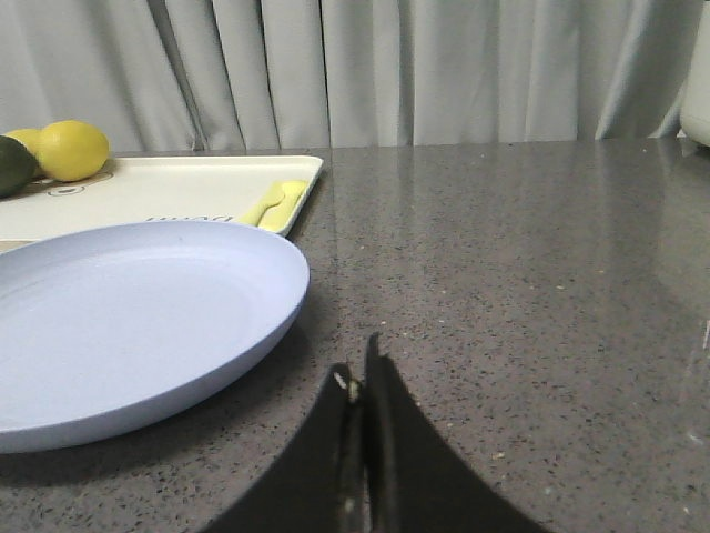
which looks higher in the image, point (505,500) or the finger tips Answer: The finger tips are higher in the image.
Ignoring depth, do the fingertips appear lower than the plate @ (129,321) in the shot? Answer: Yes.
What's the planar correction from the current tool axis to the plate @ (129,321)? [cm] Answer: The gripper should go 14.0 centimetres to the left and 8.5 centimetres down.
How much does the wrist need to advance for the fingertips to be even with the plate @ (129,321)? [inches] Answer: About 7.8 inches.
